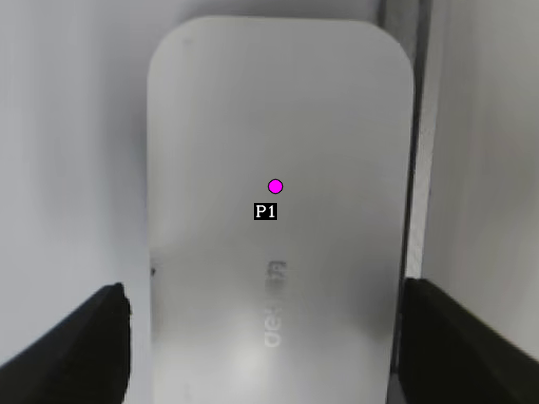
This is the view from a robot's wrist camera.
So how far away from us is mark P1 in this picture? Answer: Mark P1 is at a depth of 5.0 in.
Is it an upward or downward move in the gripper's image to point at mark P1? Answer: In the camera picture, the vertical way to aim at mark P1 is up.
